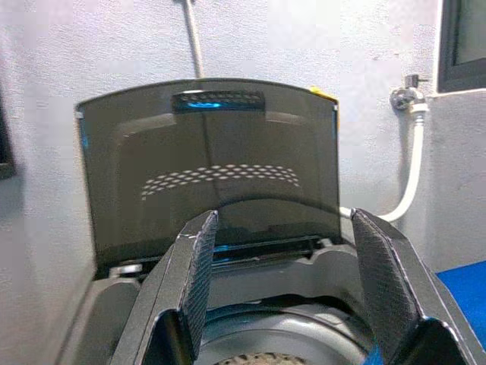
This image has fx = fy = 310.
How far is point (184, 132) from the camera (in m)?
0.488
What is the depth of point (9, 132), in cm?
56.0
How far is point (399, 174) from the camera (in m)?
0.761
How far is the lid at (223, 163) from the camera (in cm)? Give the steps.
Physical size ≈ 42.1 cm
Endpoints: (87, 179), (336, 151)
Size in the image = √((336 − 87)² + (179 − 151)²) = 251 px
Depth = focal length × physical size / size in the image = 310 × 42.1 / 251 = 52.0 cm
